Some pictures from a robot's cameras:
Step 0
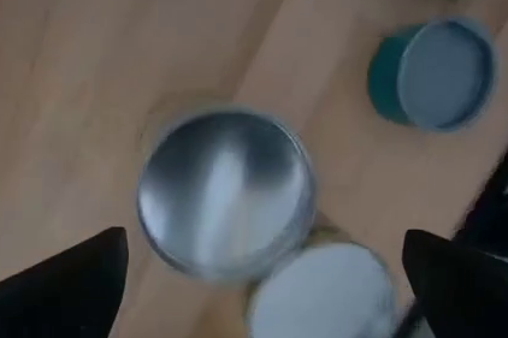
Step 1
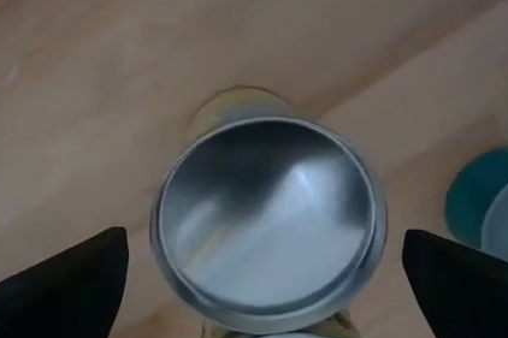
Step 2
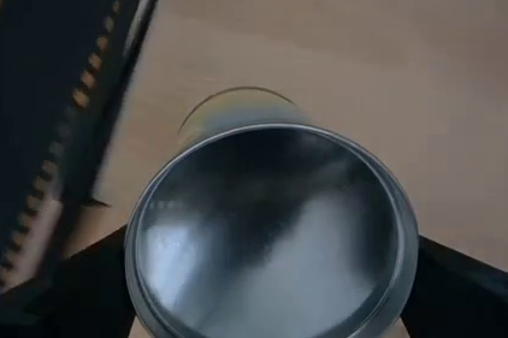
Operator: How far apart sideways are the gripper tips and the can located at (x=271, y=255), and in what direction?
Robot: Left by 0.002 m.
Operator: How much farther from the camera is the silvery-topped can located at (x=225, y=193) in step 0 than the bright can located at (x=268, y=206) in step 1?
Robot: 0.030 m.
